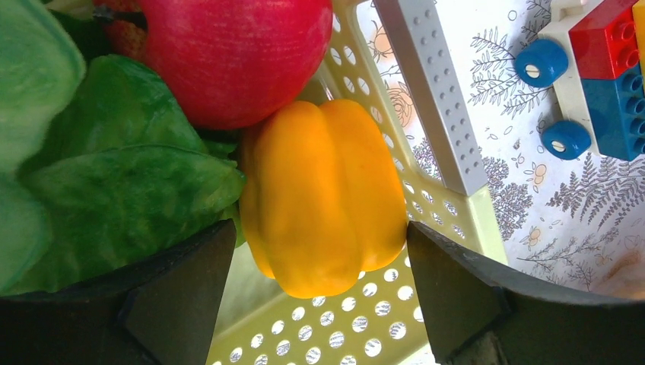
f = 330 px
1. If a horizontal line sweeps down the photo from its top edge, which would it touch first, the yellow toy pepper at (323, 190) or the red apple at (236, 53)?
the red apple
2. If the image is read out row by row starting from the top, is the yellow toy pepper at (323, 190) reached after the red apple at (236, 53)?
yes
